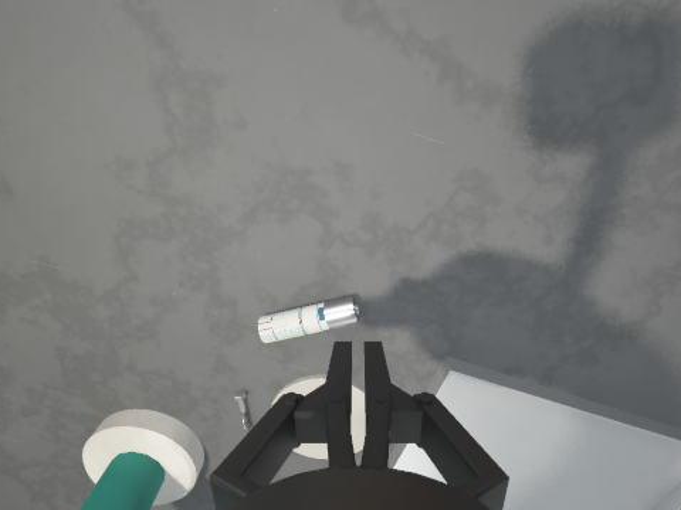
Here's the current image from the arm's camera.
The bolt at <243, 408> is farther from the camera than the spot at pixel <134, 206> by 5.6 centimetres.
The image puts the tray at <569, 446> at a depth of 30.0 centimetres.
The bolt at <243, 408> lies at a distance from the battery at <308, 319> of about 10.5 centimetres.
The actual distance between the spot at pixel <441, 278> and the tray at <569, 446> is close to 18.7 centimetres.
